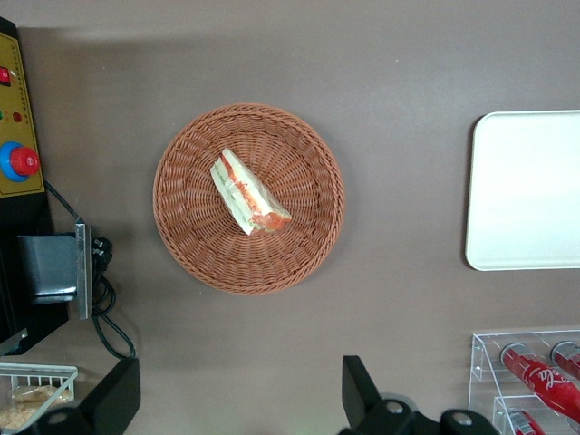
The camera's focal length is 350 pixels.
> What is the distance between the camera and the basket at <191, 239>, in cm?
57.9
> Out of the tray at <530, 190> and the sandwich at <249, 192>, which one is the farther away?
tray
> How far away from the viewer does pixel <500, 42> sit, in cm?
54.8
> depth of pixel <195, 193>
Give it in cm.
57.6
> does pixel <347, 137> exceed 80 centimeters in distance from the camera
Nope.
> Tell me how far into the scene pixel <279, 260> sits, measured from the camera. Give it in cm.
59.1
